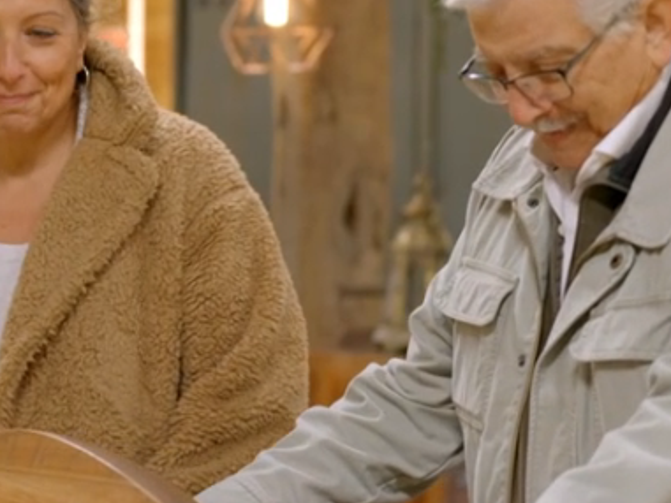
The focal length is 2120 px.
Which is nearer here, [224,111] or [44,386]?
[44,386]

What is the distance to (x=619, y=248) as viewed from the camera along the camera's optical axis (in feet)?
6.20

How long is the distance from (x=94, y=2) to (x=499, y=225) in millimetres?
597

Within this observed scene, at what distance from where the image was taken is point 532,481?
1.98 metres

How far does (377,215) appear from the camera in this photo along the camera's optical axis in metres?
5.19

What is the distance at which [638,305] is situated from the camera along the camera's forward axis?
1.87m

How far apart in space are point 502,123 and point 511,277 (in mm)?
3899

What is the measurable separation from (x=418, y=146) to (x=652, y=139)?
4.24 meters

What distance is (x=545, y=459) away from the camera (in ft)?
6.43

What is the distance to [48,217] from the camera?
7.84ft

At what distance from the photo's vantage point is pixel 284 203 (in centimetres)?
520

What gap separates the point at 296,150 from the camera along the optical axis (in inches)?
203

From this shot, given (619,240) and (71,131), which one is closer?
(619,240)

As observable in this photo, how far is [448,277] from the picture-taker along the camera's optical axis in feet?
7.08

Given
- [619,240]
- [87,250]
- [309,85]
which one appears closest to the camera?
[619,240]

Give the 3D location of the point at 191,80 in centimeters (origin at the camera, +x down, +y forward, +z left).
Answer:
(-53, 654, 45)

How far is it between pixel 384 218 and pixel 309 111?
333 millimetres

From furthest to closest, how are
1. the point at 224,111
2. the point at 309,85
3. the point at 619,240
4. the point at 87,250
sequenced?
the point at 224,111 → the point at 309,85 → the point at 87,250 → the point at 619,240

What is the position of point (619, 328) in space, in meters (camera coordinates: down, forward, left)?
(0.07, 1.87, -0.25)

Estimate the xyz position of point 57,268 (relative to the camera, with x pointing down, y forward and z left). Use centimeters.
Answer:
(2, 236, 31)

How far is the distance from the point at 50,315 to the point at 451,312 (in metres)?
0.49

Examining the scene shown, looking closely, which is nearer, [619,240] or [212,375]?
[619,240]

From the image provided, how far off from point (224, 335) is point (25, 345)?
8.7 inches
